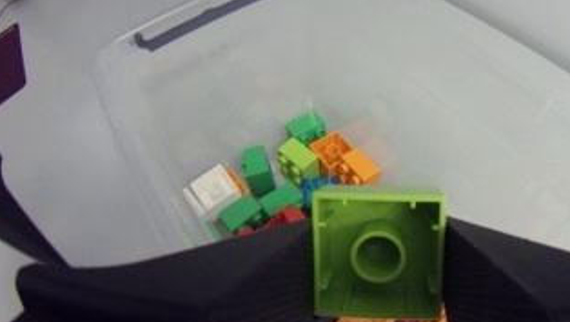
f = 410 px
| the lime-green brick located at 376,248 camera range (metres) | 0.10 |
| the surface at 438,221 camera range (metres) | 0.09 |
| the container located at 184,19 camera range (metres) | 0.27 |
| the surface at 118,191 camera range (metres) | 0.40 |
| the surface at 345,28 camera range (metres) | 0.29 |
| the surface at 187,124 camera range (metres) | 0.31 |
